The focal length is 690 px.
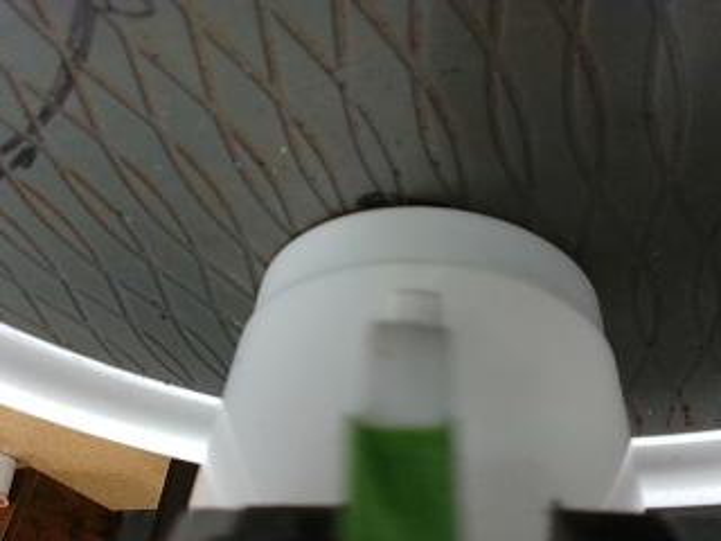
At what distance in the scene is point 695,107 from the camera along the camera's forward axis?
0.09 metres

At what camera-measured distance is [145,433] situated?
0.530 ft

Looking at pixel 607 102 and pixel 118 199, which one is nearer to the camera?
pixel 607 102

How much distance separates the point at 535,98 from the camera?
9.1 centimetres

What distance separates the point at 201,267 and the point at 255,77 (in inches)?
1.78

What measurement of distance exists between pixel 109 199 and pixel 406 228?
5.1 centimetres

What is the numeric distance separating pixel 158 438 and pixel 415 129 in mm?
104

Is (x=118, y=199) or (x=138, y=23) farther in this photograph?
(x=118, y=199)

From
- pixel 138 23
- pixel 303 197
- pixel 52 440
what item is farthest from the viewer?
pixel 52 440

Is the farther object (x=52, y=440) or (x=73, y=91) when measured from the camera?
(x=52, y=440)

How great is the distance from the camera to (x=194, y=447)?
0.16 m

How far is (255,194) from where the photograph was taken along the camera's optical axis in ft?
0.37

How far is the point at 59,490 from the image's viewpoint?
0.79 metres

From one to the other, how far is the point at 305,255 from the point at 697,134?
60 millimetres

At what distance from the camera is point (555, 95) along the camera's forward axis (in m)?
0.09

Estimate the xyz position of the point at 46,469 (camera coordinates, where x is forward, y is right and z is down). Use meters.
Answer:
(0.759, -0.357, 0.220)

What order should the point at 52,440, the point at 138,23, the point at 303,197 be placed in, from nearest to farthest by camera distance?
the point at 138,23 → the point at 303,197 → the point at 52,440

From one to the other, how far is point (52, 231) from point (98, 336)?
0.03 metres

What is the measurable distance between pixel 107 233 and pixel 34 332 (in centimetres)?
4.3

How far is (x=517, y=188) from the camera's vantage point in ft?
0.34

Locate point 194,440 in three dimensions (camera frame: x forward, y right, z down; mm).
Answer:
(164, -42, 41)

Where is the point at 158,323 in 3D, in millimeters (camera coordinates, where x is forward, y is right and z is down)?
(144, -44, 11)

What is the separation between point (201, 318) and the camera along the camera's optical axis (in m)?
0.14
